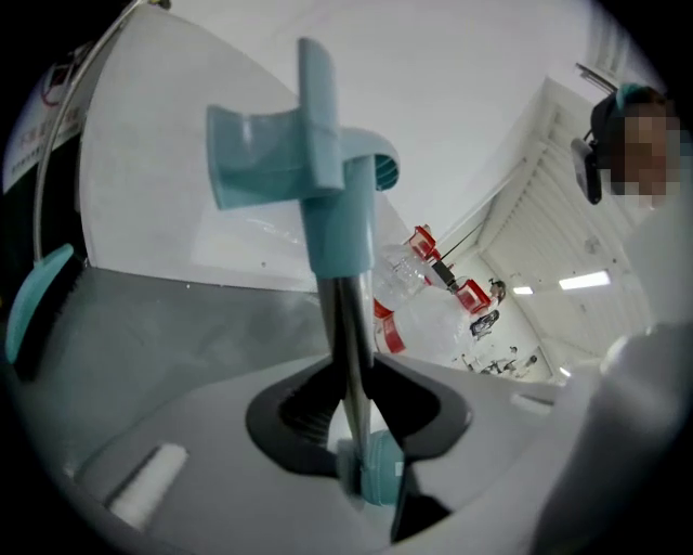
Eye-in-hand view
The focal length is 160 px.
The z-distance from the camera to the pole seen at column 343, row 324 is 7 cm.
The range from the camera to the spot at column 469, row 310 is 48 cm.
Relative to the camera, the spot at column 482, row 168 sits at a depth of 93 cm.
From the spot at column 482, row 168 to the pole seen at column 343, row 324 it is 160 cm.
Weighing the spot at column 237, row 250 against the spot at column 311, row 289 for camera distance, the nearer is the spot at column 237, row 250.
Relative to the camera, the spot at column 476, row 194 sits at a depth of 125 cm.
